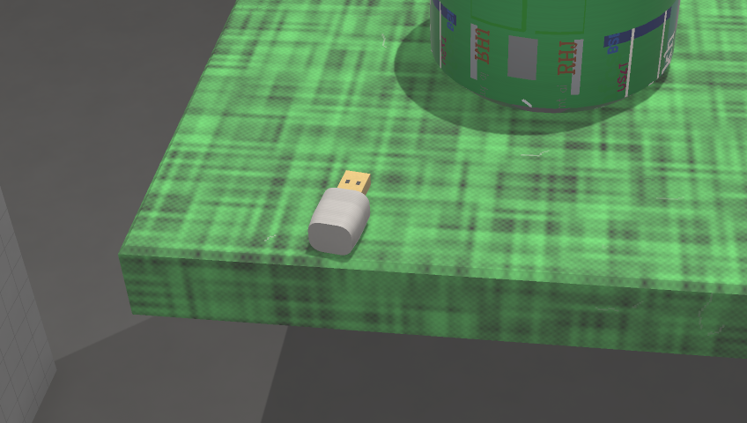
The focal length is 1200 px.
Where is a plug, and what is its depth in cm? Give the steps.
Pixel: (341, 215)
Edges: (320, 201), (366, 222)
Apparent size = √((366 - 320)² + (222 - 201)²) = 51 px
Real size ≈ 1.6 cm
Distance from the camera = focal length · real size / apparent size = 1200 · 1.6 / 51 = 37.6 cm
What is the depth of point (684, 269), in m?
0.351
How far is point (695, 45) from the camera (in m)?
0.446
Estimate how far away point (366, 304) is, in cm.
37.0
